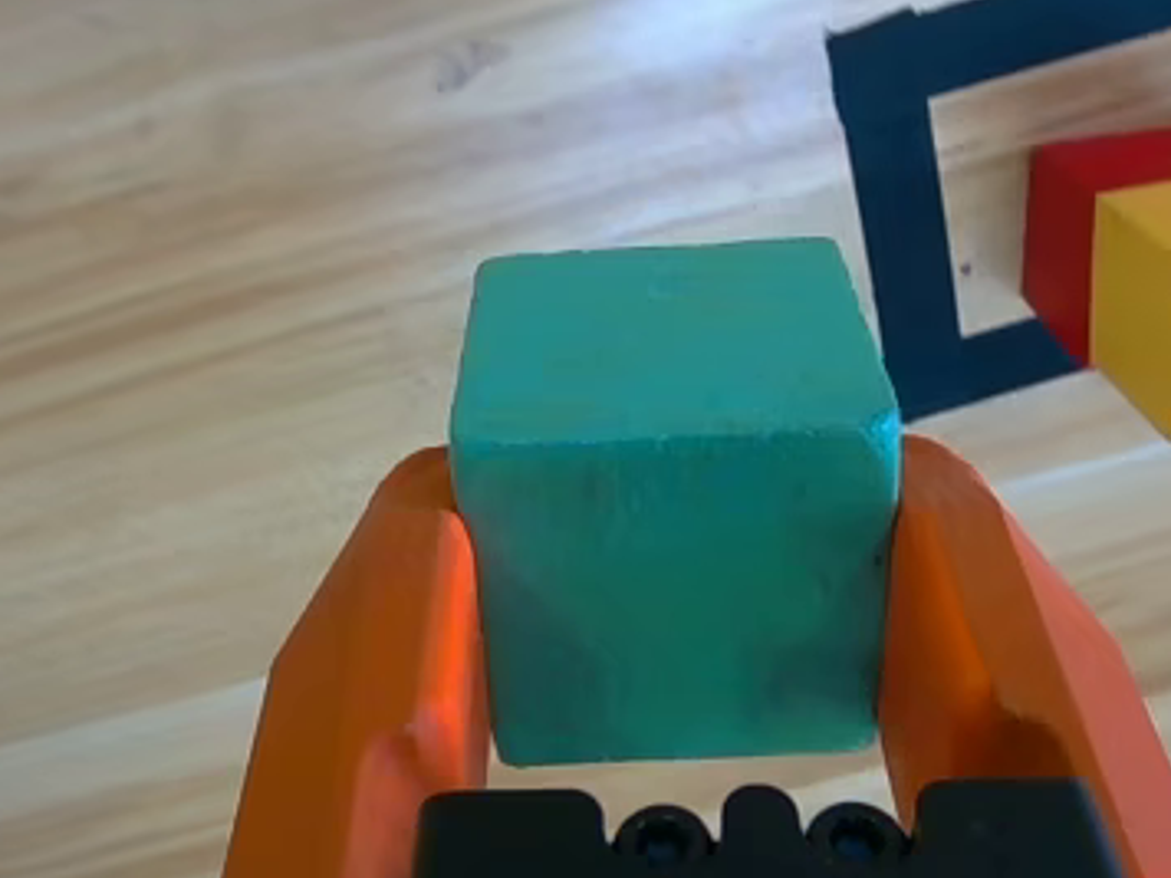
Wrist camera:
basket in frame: 0
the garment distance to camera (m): not visible
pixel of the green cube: (675,485)
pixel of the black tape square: (899,175)
